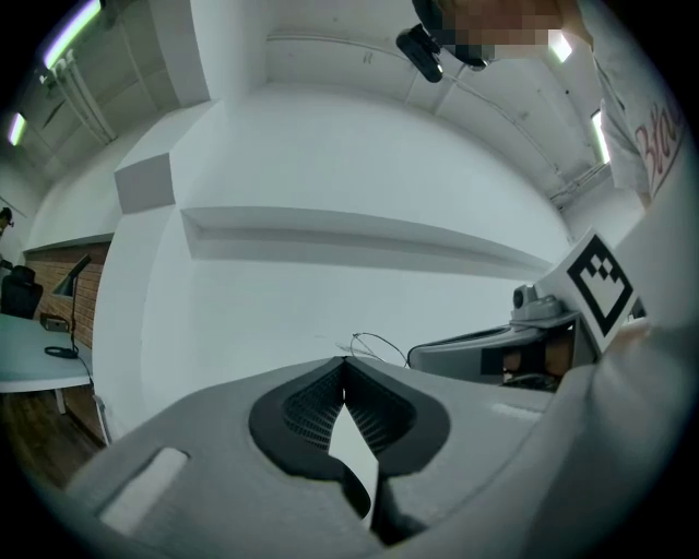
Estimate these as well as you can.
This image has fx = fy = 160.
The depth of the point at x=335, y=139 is 70.6 centimetres.
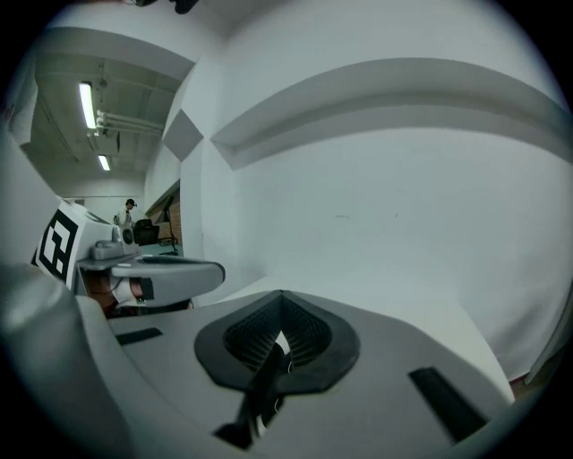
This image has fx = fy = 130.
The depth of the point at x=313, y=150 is 48.2 centimetres.
